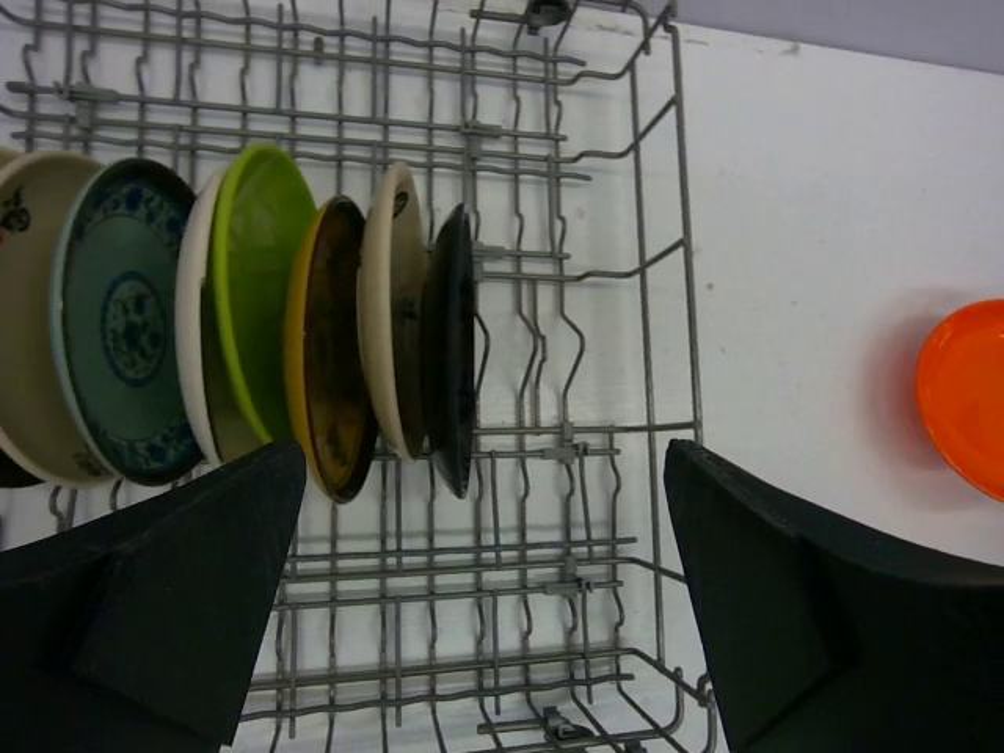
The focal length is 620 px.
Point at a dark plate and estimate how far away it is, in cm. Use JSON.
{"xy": [447, 298], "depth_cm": 25.1}
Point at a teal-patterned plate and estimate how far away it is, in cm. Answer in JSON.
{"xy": [120, 242], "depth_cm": 27.0}
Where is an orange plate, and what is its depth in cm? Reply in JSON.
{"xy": [960, 367], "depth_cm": 46.8}
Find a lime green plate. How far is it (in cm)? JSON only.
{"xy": [267, 207], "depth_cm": 28.2}
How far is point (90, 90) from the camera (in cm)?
34.7
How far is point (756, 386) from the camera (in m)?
0.435
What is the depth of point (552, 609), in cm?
38.2
